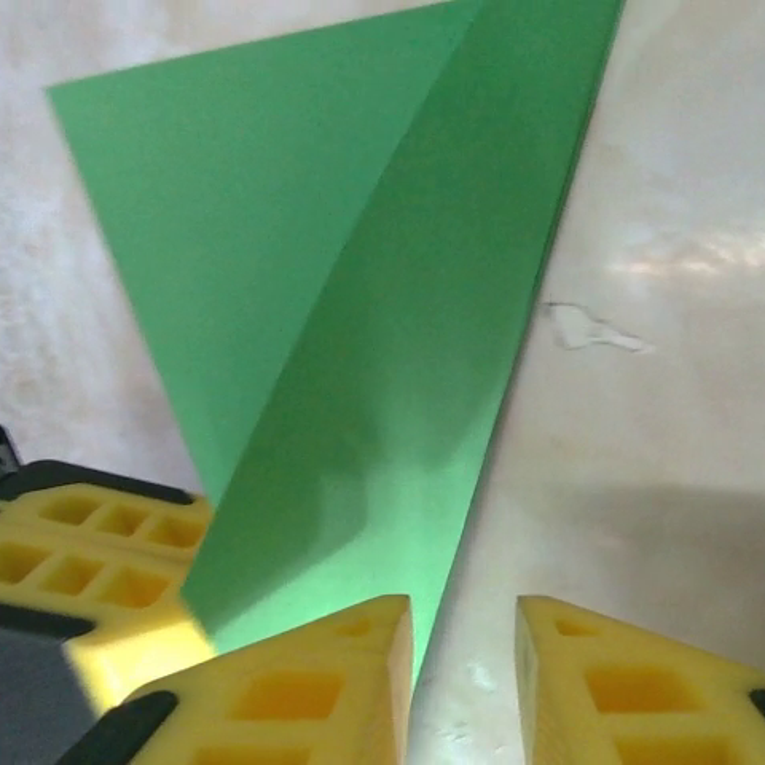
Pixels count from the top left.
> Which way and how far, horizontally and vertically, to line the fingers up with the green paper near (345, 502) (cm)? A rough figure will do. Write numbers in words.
Two centimetres to the left, zero centimetres up.
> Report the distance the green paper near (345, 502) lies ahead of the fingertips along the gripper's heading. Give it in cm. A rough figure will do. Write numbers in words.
Three centimetres.
